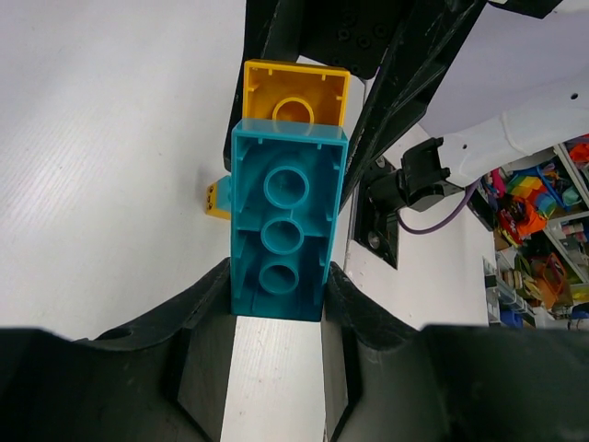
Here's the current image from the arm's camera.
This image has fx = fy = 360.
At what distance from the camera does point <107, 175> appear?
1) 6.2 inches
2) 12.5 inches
2
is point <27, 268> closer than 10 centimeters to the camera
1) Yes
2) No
2
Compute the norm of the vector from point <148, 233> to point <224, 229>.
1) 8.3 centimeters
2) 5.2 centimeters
1
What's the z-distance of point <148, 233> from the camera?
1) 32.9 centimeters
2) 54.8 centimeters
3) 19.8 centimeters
1
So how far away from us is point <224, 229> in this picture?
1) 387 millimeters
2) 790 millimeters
1
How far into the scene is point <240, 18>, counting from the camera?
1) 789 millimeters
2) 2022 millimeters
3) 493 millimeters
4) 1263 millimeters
3
